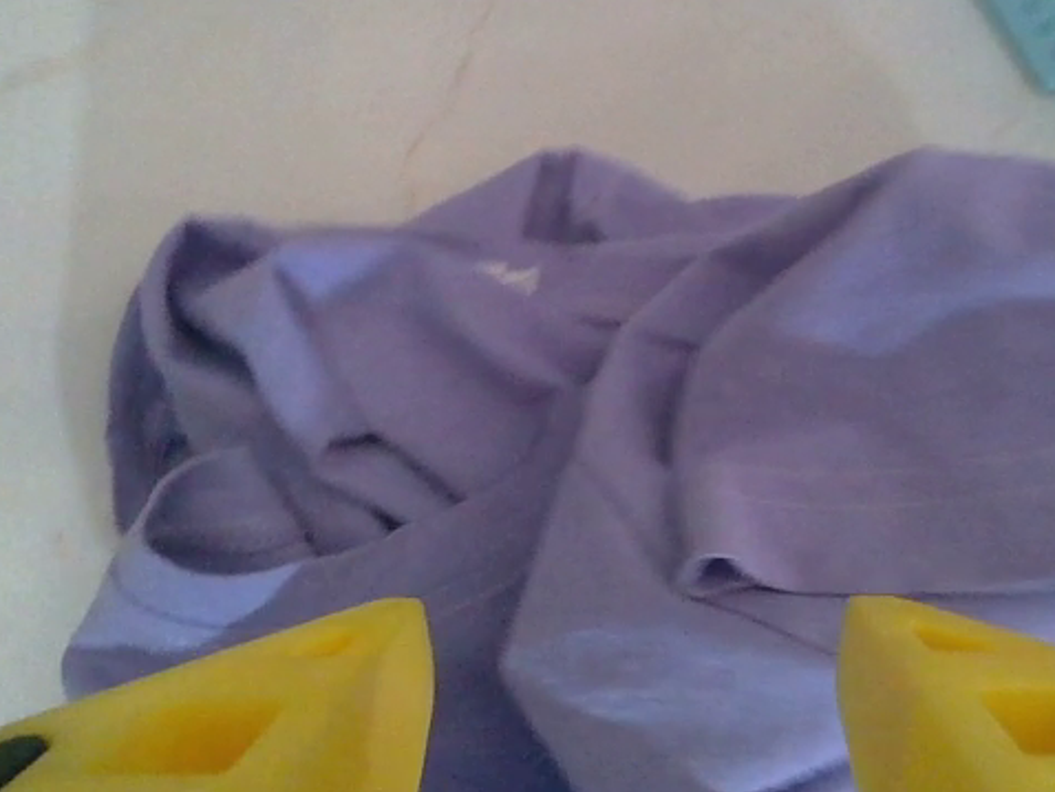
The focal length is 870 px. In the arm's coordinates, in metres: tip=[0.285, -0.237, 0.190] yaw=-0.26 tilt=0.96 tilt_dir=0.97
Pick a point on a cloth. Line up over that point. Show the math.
Cloth: pixel (303, 457)
Going straight down, the gripper lands at: (360, 690)
Error right in the picture ≈ -0.028 m
Error up in the picture ≈ 0.047 m
Picture right, in the arm's axes = (cos(yaw), sin(yaw)) = (cos(-0.26), sin(-0.26)) = (0.966, -0.257)
Picture up, in the arm's axes = (-sin(yaw), cos(yaw)) = (0.257, 0.966)
Move = error right · picture right + error up · picture up = -0.028 · (0.966, -0.257) + 0.047 · (0.257, 0.966) = (-0.015, 0.053) m
Goal = tip + move = (0.285, -0.237) + (-0.015, 0.053) = (0.270, -0.184) m
Length of the move = √((-0.015)² + 0.053²) = 0.055 m
Lined up to begin with (within 0.02 m)? 0.055 ≥ 0.02, so no
